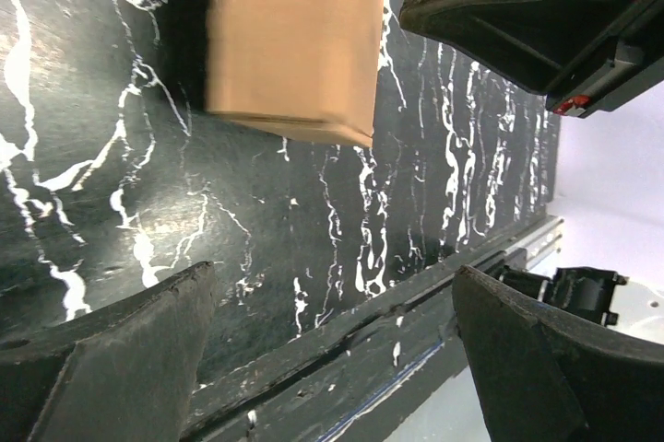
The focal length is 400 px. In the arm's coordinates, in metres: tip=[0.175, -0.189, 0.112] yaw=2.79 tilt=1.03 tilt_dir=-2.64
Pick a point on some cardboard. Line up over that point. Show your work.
Cardboard: at (293, 48)
Where the gripper would land: (199, 235)
Gap right in the image ≈ 0.004 m
Gap up in the image ≈ 0.084 m
Image right, in the arm's axes = (cos(yaw), sin(yaw)) = (cos(2.79), sin(2.79)) = (-0.939, 0.344)
Image up, in the arm's axes = (-sin(yaw), cos(yaw)) = (-0.344, -0.939)
Move = gap right × image right + gap up × image up = 0.004 × (-0.939, 0.344) + 0.084 × (-0.344, -0.939) = (-0.033, -0.077) m
New position = tip + move = (0.175, -0.189) + (-0.033, -0.077) = (0.142, -0.266) m
Distance to move = √((-0.033)² + (-0.077)²) = 0.084 m
Lined up already (within 0.02 m)? 0.084 ≥ 0.02, so no
